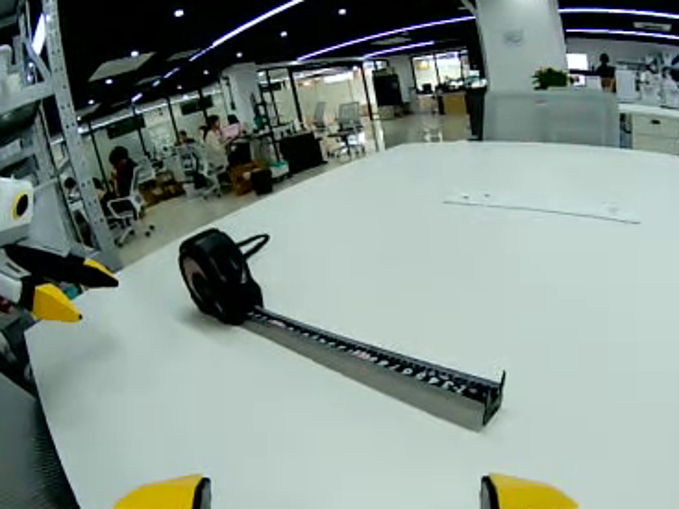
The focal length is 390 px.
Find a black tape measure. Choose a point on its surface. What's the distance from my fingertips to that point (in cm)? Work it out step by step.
Where the fingertips would meet: pixel (360, 475), depth: about 12.5 cm
Black tape measure: pixel (224, 291), depth: about 34.9 cm
Ahead = object depth - fingertip depth = 34.9 - 12.5 = 22.4 cm
Right of the fingertips: about -11.9 cm
Down from the fingertips: about -6.7 cm
Straight-line distance = sqrt(ahead^2 + right^2 + down^2) = sqrt(22.4^2 + (-11.9)^2 + (-6.7)^2) = 26.2 cm
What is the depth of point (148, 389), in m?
0.29
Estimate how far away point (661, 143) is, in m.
2.11
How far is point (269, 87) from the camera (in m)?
5.23
